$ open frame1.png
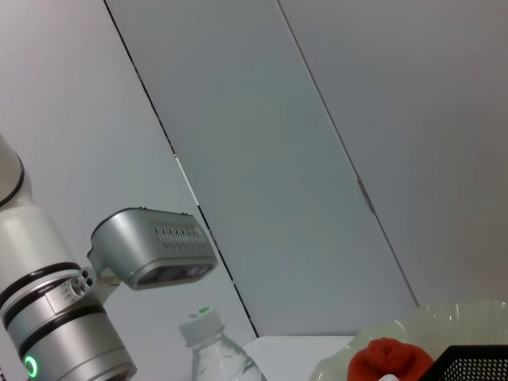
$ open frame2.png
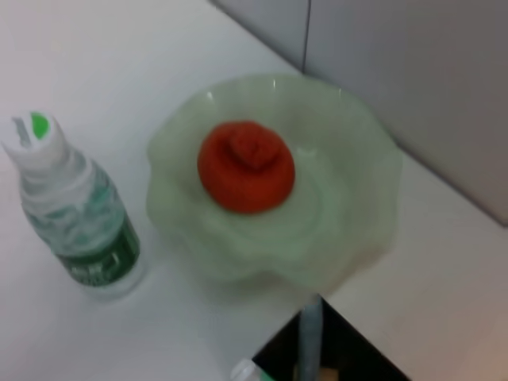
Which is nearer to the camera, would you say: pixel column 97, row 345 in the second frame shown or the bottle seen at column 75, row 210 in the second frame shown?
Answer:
the bottle seen at column 75, row 210 in the second frame shown
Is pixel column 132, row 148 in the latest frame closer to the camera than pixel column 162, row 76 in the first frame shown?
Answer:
yep
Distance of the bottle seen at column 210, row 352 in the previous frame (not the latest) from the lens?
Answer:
376 millimeters
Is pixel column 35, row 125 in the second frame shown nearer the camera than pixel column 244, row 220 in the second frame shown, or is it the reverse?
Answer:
pixel column 35, row 125 in the second frame shown
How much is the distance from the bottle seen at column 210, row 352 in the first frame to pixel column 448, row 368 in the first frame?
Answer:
174 millimeters
